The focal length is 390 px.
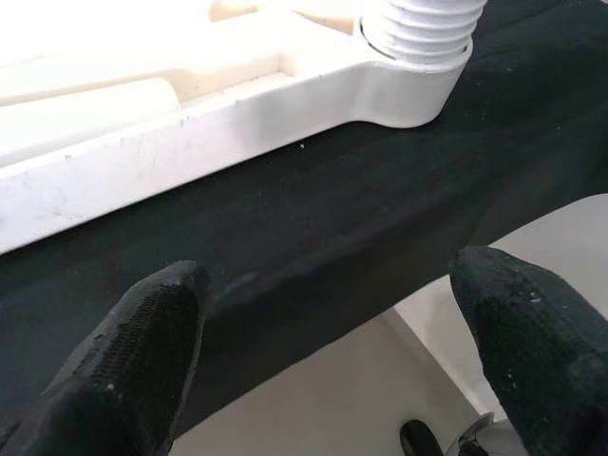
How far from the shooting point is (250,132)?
18.7 centimetres

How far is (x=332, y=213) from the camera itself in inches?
7.45

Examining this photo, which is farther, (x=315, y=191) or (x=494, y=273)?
(x=315, y=191)

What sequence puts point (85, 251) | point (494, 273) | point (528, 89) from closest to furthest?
point (494, 273)
point (85, 251)
point (528, 89)

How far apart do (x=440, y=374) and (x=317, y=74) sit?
32.34 inches

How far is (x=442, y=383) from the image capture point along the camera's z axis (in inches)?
32.91

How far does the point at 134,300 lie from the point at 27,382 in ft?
0.33

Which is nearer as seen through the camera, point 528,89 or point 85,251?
point 85,251

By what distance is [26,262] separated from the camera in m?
0.16

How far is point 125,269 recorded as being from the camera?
6.38 inches

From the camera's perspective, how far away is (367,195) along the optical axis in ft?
0.65

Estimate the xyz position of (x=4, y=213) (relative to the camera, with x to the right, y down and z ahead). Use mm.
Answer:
(-116, -6, 147)

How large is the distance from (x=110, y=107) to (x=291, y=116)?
0.267 ft

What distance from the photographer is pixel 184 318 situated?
83 mm

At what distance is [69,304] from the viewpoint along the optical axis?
0.501ft

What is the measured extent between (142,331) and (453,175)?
0.18 metres

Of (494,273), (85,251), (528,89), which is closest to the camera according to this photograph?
(494,273)

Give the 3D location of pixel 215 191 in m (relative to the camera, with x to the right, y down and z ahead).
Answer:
(-0.045, -0.018, 0.189)

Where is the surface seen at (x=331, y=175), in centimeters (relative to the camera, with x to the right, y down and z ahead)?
(1.3, -2.8, 20.3)

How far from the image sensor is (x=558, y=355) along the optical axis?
2.51 inches

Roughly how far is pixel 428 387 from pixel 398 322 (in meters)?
0.15

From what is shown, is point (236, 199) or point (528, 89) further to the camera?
point (528, 89)

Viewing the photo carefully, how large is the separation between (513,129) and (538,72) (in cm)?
7.0
